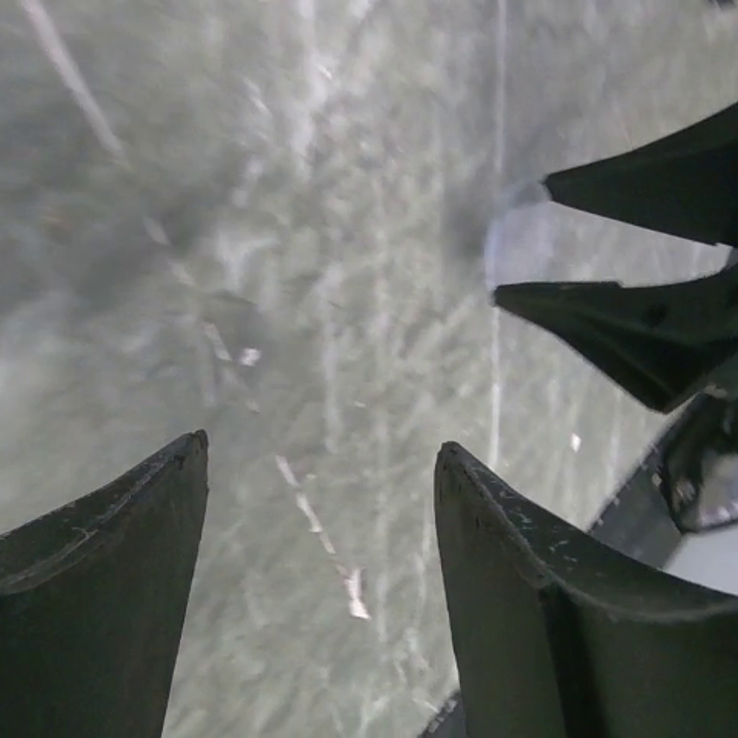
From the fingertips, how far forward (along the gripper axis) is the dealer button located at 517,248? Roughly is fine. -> around 0.18 m
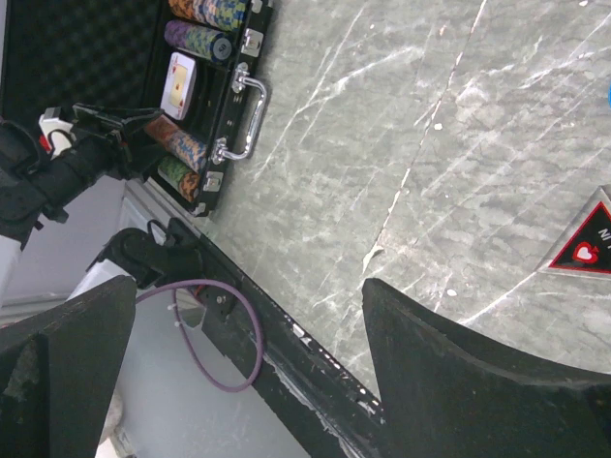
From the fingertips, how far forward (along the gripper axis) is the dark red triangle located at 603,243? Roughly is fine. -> around 0.09 m
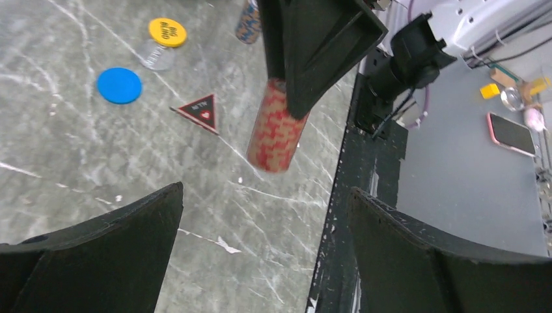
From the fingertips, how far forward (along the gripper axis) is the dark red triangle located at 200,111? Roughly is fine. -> around 0.21 m
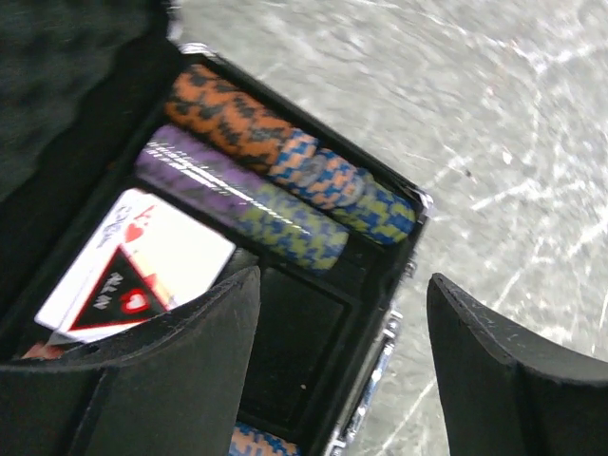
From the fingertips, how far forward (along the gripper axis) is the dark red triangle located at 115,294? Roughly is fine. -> around 0.04 m
